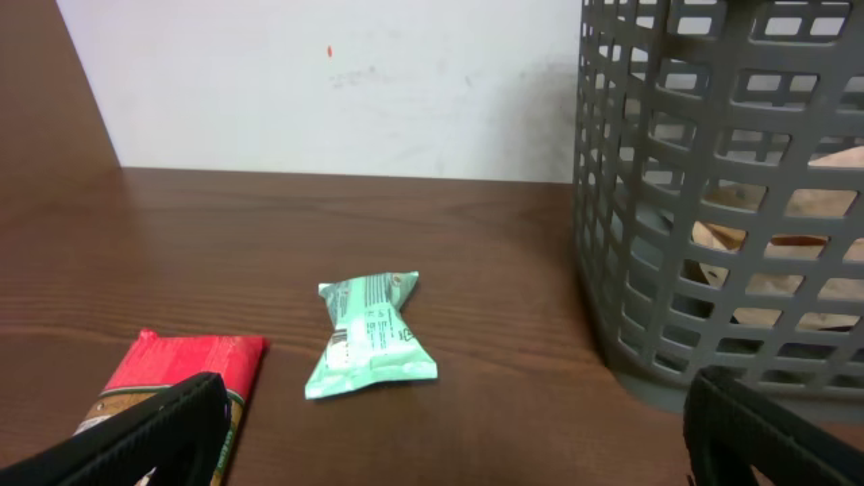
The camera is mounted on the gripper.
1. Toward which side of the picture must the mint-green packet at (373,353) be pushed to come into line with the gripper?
right
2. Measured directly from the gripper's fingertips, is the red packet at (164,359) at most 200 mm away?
no
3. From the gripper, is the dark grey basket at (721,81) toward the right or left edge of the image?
right
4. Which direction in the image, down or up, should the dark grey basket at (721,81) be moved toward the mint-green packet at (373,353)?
down
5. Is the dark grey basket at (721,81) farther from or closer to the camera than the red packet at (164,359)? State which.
closer
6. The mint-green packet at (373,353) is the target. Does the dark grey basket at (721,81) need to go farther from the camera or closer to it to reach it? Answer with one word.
farther
